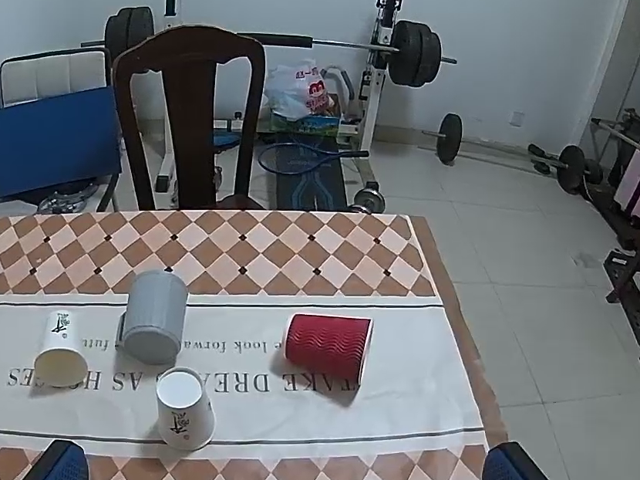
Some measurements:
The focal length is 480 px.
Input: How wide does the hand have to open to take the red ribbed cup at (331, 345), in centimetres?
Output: Roughly 7.2 centimetres.
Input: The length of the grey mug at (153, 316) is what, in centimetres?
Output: Roughly 13.2 centimetres.
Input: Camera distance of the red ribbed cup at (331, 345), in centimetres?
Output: Roughly 59.6 centimetres.
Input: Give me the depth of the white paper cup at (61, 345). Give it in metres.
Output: Roughly 0.556 metres.
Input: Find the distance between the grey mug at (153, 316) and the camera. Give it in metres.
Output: Roughly 0.592 metres.
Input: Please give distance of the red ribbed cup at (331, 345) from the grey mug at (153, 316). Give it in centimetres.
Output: Roughly 22.9 centimetres.
